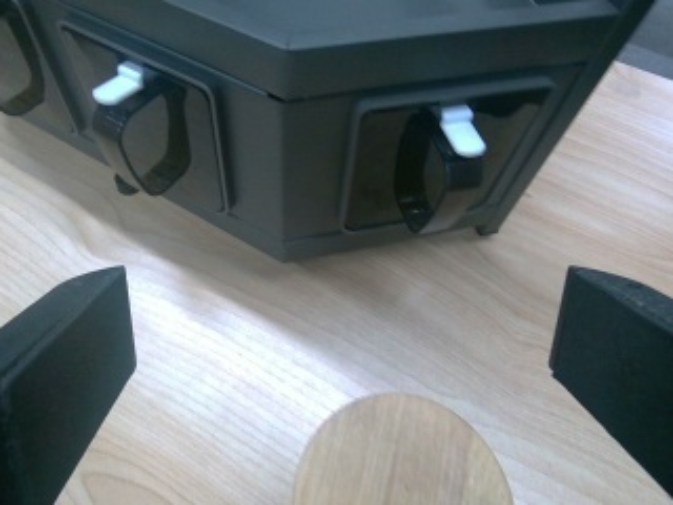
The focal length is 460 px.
Distance of the point at <444, 38> from the lens?
(A) 14.6 cm
(B) 4.3 cm
(C) 2.4 cm
(D) 8.0 cm

(A)

What distance is the point at <535, 312> from the camera at?
(A) 17.7 cm
(B) 12.6 cm
(C) 24.9 cm

(C)

I need to know which of the point at <123, 405> and the point at <223, 139> is farther from the camera.
(A) the point at <123, 405>
(B) the point at <223, 139>

(A)

Need to know if the point at <196, 97> is further from the camera than the point at <394, 257>.
(A) Yes
(B) No

(B)

What is the depth value of the point at <150, 276>?
(A) 35.9 cm
(B) 24.3 cm
(C) 16.4 cm

(B)

how far apart the point at <196, 97> and the point at <444, 38>
(A) 8.8 cm
(B) 4.0 cm
(C) 19.2 cm

(A)

